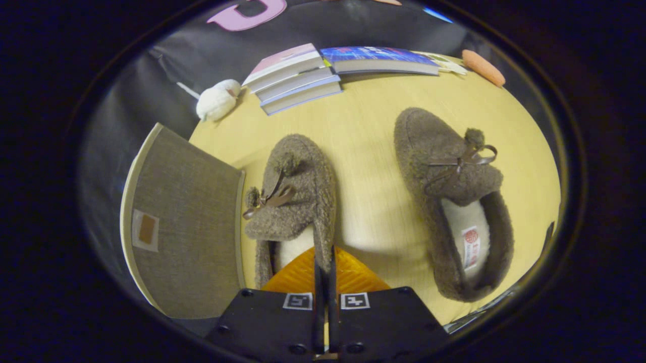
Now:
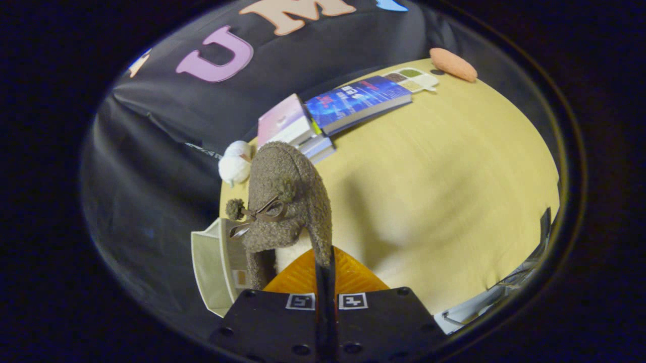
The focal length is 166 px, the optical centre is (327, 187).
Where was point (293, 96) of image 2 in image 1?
[309, 44]
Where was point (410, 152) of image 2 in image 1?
[434, 110]
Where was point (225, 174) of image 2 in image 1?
[200, 108]
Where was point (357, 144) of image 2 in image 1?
[369, 91]
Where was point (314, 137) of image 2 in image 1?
[321, 69]
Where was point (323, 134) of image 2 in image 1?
[332, 69]
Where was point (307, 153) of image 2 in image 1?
[308, 85]
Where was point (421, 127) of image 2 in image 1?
[447, 95]
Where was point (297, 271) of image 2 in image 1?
on the gripper
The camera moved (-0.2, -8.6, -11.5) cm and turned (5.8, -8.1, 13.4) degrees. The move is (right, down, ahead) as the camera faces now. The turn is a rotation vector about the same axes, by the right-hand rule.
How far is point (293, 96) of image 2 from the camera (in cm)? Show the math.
Same point in image 1: (309, 44)
Lens distortion: too large to triangulate
Estimated depth ~ 47.5 cm
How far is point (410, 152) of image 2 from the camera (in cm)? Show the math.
Same point in image 1: (434, 110)
Lens distortion: too large to triangulate
Estimated depth ~ 31.7 cm
